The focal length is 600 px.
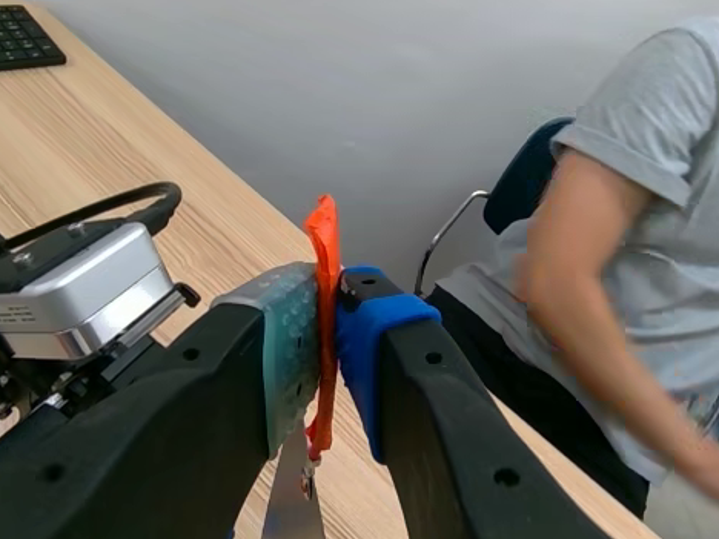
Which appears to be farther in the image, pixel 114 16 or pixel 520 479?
pixel 114 16

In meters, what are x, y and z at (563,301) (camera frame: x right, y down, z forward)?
(0.221, 0.035, 0.644)

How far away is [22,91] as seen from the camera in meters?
0.672

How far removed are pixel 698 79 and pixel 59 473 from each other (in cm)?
67.9

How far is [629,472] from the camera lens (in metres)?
0.762

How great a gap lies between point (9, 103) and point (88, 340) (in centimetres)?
56.0

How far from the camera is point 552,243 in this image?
0.646 meters

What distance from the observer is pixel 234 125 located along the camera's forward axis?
95.4 centimetres

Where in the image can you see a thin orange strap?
[321, 238]

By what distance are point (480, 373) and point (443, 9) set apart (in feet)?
1.682

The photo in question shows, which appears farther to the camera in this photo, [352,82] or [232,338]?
[352,82]

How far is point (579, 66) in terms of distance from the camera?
0.914 meters

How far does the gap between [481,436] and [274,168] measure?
3.200ft

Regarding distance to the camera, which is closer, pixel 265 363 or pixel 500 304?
pixel 265 363

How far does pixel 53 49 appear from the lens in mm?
726

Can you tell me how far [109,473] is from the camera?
2.53 inches

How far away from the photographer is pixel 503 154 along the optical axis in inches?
40.14

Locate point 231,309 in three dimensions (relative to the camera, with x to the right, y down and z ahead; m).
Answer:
(-0.021, 0.007, 0.100)
